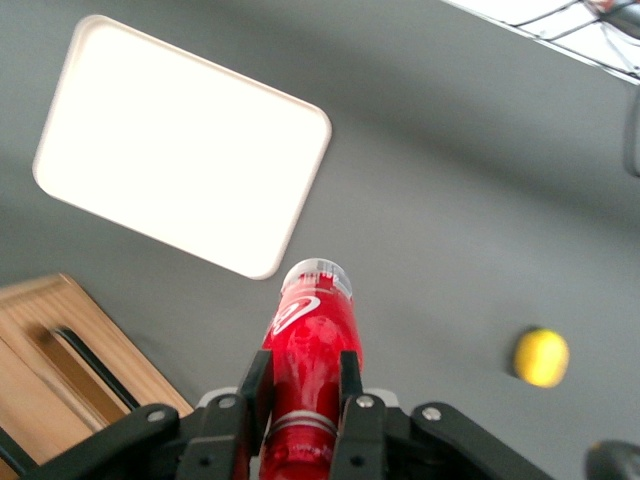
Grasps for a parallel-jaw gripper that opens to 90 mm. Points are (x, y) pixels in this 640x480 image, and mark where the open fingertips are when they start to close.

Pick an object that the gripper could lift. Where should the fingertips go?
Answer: [[517, 377], [543, 324]]

